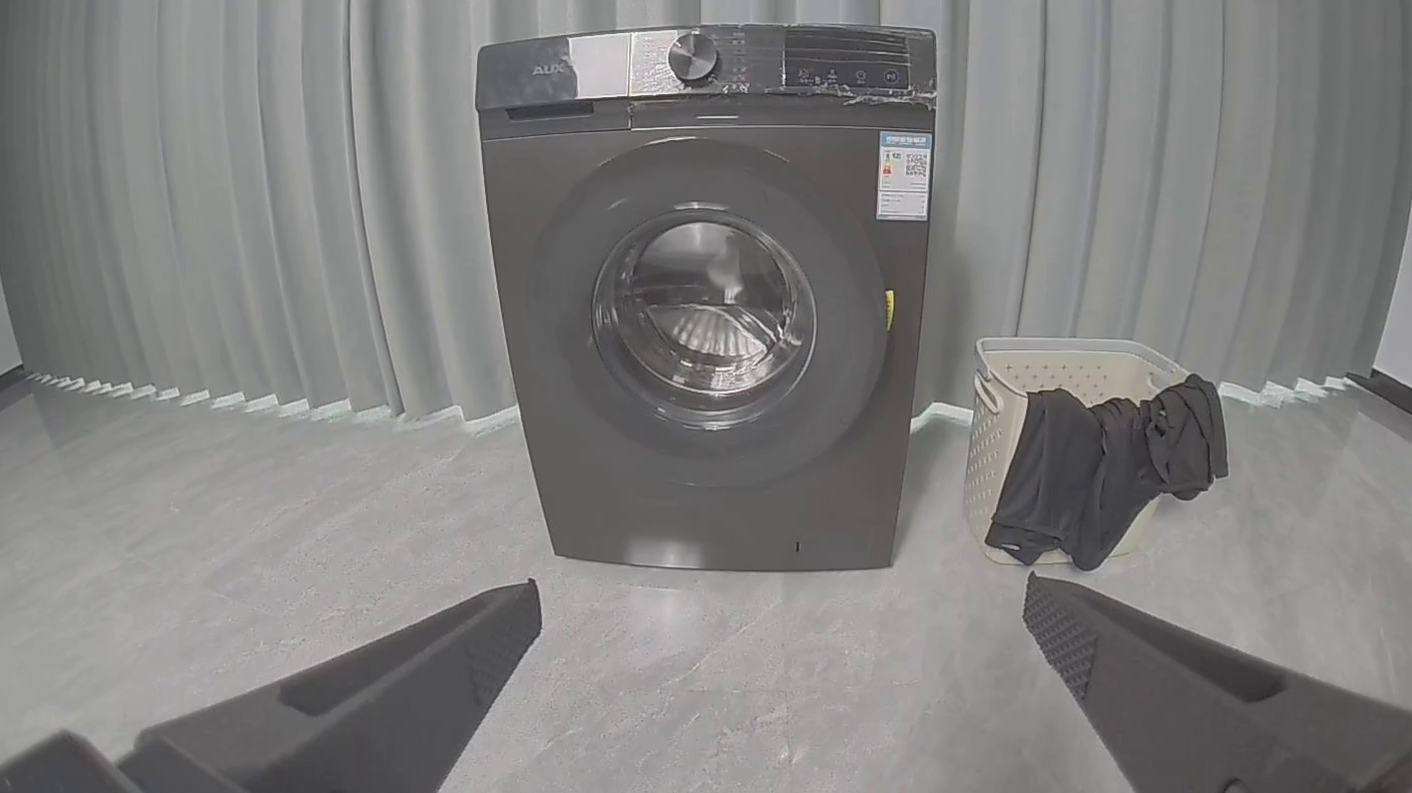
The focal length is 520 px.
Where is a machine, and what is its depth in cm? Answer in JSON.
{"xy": [708, 200], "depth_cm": 61.2}
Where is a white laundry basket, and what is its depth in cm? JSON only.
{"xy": [1015, 366], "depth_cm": 94.9}
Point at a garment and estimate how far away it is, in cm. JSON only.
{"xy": [1088, 468], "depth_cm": 70.2}
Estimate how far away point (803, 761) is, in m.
0.53
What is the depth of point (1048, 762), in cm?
48.5
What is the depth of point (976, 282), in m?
1.25
